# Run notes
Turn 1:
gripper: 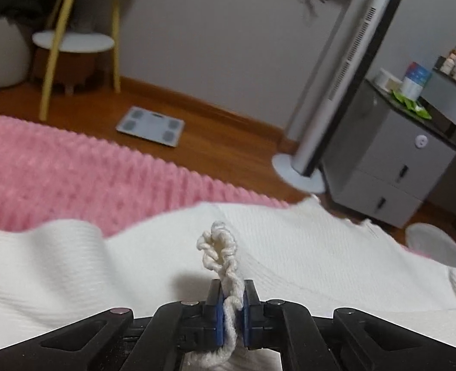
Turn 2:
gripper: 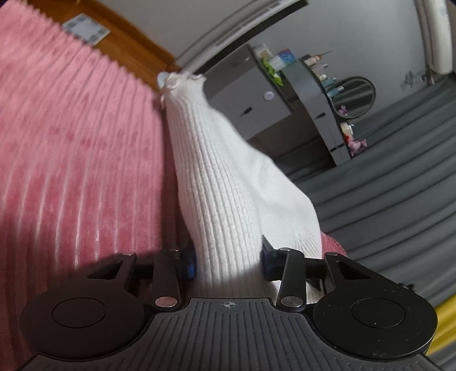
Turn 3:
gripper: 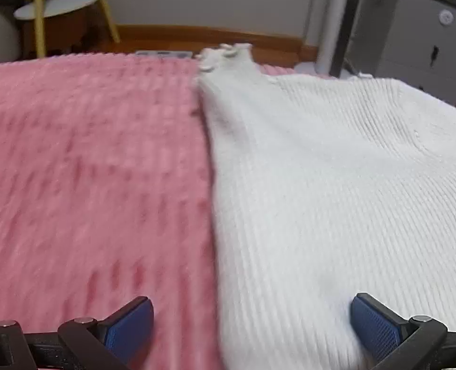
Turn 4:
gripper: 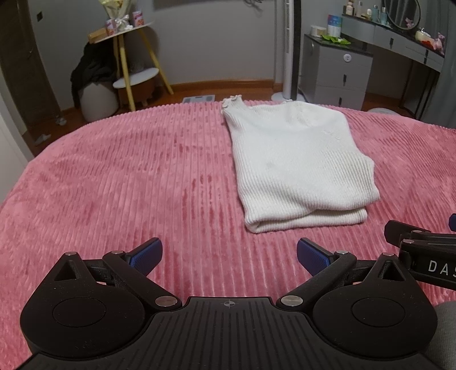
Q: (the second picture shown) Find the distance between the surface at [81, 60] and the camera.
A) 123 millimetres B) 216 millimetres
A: A) 123 millimetres
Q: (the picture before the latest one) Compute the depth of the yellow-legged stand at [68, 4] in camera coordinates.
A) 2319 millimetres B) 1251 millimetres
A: B) 1251 millimetres
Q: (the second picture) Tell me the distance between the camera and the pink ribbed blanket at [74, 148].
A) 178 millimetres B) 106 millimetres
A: B) 106 millimetres
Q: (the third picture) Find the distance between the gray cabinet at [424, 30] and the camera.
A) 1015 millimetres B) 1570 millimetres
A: A) 1015 millimetres
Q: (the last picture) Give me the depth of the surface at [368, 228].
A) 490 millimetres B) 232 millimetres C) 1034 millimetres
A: B) 232 millimetres
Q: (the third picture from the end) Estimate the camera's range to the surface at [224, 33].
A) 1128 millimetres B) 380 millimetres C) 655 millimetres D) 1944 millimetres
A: A) 1128 millimetres
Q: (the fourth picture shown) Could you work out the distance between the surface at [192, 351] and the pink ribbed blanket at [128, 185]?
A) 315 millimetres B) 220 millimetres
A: A) 315 millimetres
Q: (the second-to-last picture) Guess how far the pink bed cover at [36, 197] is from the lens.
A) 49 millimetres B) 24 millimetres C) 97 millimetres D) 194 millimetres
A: D) 194 millimetres
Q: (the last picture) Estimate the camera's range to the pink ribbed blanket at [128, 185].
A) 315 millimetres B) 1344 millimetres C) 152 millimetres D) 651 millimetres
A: A) 315 millimetres
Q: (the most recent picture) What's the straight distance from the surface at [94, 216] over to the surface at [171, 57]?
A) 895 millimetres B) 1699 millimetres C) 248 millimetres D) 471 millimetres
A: B) 1699 millimetres
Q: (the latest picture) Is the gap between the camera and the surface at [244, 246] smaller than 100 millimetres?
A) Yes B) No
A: B) No
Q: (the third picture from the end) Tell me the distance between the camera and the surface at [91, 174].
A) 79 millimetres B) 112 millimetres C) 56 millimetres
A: B) 112 millimetres
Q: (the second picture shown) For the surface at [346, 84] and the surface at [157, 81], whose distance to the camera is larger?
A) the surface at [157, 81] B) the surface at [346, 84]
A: B) the surface at [346, 84]
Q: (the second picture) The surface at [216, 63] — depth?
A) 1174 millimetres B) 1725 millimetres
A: A) 1174 millimetres
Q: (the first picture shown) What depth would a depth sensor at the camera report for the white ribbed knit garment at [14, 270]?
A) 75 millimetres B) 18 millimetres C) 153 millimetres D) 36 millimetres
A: C) 153 millimetres
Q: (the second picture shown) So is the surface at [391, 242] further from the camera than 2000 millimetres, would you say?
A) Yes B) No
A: B) No
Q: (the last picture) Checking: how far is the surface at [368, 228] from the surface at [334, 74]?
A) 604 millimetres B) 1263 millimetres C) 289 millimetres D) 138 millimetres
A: B) 1263 millimetres
